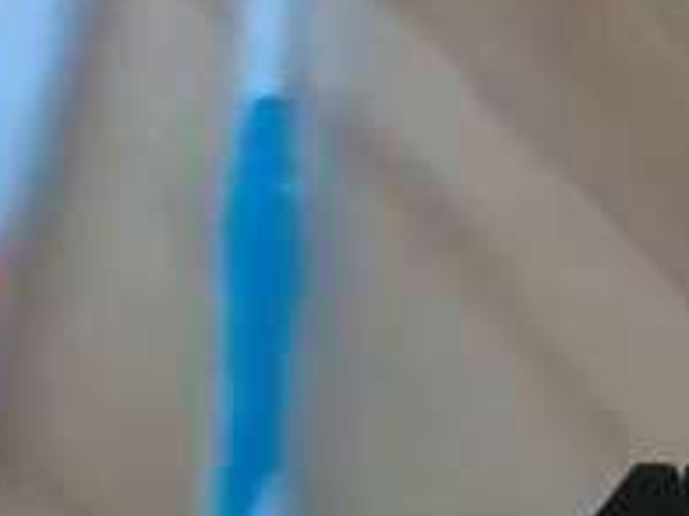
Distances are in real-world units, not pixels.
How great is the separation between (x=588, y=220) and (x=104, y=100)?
67 millimetres

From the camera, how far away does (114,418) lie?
0.528 feet

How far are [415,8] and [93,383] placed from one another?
6.7 cm

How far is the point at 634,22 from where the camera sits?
6.31 inches

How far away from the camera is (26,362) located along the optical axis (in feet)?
0.528

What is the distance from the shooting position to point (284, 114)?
157 mm

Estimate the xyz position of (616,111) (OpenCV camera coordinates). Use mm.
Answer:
(38, -21, 160)

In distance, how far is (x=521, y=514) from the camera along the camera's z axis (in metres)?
0.159

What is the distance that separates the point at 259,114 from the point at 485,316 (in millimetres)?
40

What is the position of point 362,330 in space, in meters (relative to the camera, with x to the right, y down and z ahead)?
(0.003, 0.010, 0.160)

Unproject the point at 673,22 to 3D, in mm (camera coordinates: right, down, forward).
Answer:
(47, -34, 160)

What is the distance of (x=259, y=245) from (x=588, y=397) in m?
0.050

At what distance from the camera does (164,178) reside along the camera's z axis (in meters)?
0.162

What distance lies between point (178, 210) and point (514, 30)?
5.2cm

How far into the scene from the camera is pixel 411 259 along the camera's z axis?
0.160m

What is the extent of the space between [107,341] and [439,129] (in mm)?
53

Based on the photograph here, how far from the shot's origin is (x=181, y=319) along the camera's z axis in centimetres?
16.1

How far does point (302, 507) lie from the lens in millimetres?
160
